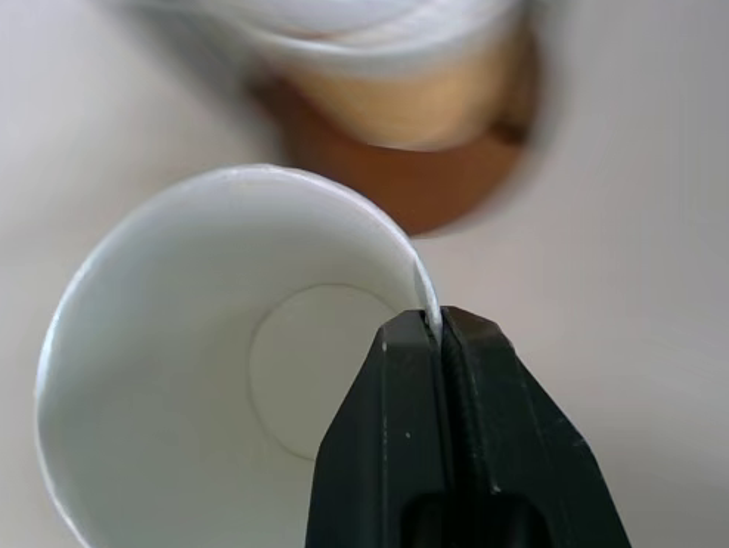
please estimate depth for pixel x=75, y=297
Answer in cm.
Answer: approximately 10.3cm
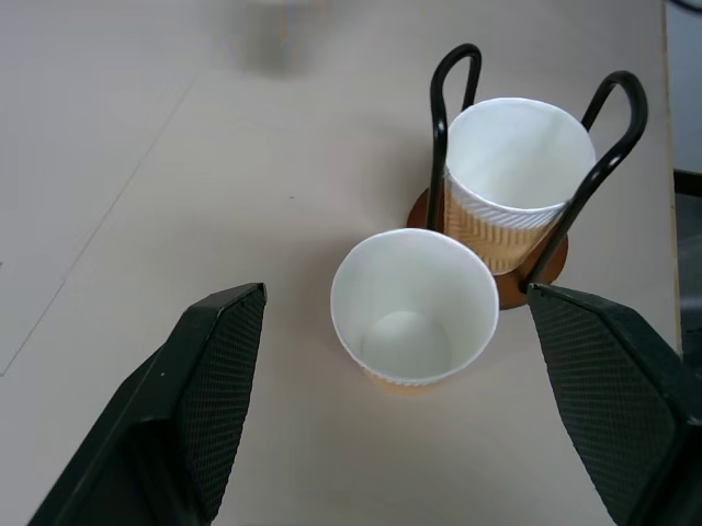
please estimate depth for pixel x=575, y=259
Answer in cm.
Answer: approximately 28.8cm
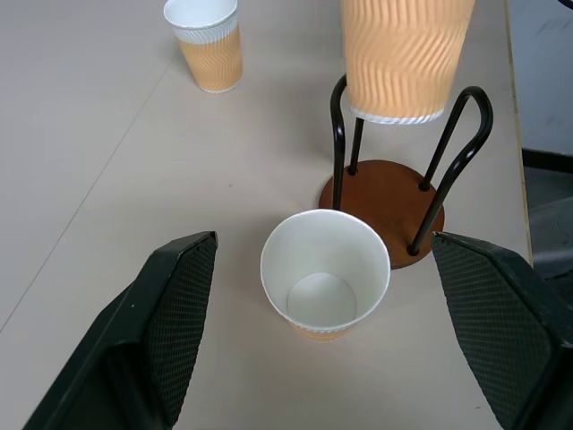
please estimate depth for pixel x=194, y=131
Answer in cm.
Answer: approximately 38.0cm
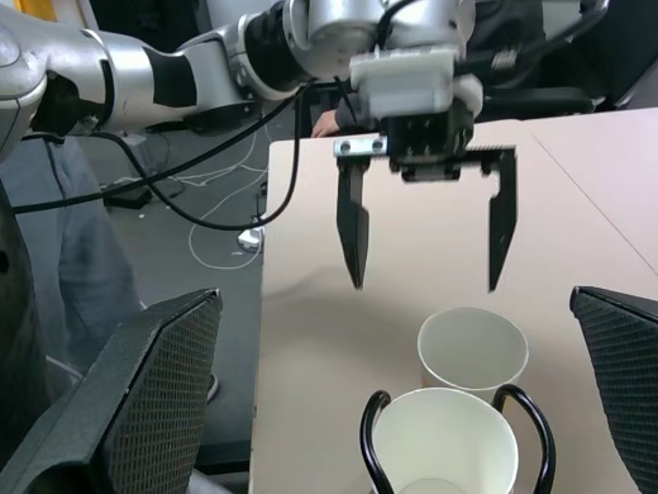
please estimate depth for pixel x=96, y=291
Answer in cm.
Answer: approximately 88.7cm
